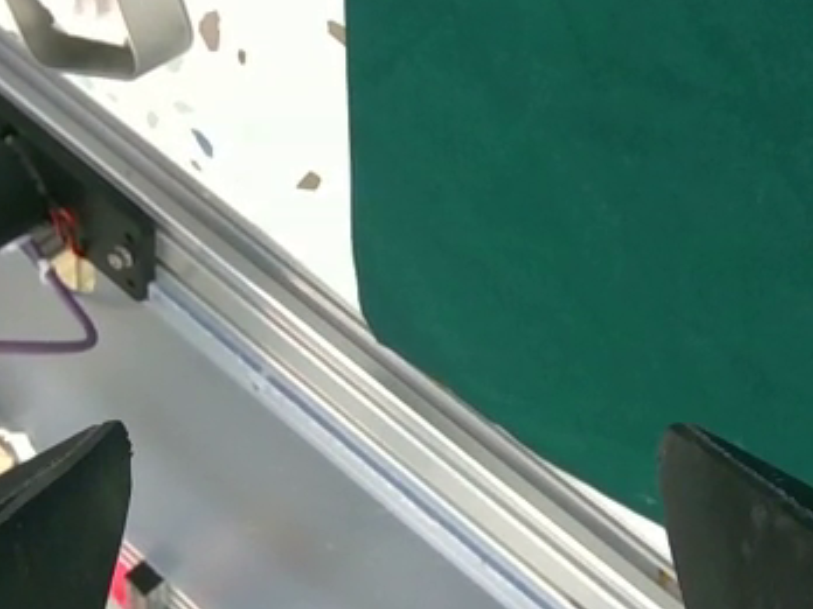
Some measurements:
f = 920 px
- Q: lateral offset of the cloth at (739, 47) from the end effector's fingertips. In m, please. Count right as positive.
= +0.088
- How far in front of the tool tip does the cloth at (739, 47) sit along the tool axis, ignoring sideways offset in m?
= 0.124
